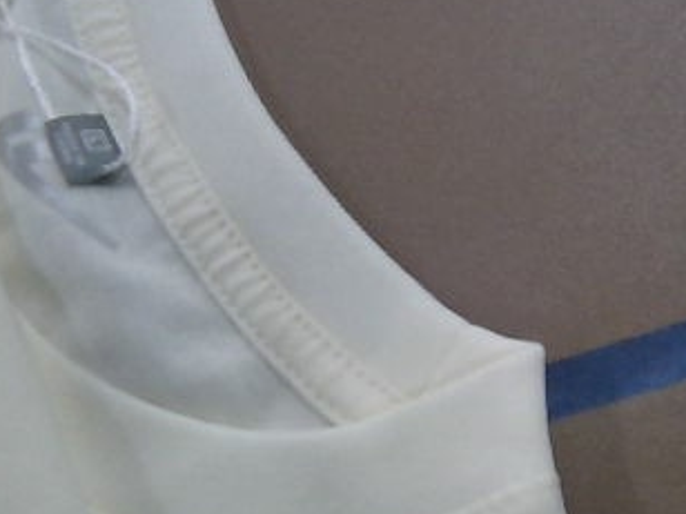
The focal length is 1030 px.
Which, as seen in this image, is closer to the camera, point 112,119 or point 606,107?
point 606,107

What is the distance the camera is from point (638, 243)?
0.584ft

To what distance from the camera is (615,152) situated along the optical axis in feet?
0.609

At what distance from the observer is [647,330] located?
0.171 metres

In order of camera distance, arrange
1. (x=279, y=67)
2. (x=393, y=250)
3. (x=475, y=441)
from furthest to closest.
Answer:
1. (x=279, y=67)
2. (x=393, y=250)
3. (x=475, y=441)

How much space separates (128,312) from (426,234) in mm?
57

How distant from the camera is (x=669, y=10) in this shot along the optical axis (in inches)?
7.64

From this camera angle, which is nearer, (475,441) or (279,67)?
(475,441)

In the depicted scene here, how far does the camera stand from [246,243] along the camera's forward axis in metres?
0.195

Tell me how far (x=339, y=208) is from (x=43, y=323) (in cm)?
5.9

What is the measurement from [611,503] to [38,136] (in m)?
0.132

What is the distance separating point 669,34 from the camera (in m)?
0.192

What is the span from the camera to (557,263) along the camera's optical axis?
0.180 m

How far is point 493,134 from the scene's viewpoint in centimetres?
19.3

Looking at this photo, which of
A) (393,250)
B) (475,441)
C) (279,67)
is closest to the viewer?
(475,441)

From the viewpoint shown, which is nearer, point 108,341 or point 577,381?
point 577,381

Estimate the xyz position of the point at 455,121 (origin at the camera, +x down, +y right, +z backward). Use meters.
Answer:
(-0.026, 0.021, -0.196)

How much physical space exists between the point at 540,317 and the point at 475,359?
0.046ft

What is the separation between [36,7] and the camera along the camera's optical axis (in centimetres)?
22.7

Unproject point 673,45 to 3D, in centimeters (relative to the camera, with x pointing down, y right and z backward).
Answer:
(-4.0, 6.2, -19.1)

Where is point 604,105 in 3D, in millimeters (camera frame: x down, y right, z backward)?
(-28, 49, -190)

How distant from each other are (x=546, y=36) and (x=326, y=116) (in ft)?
0.148

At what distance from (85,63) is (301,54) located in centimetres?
4.4
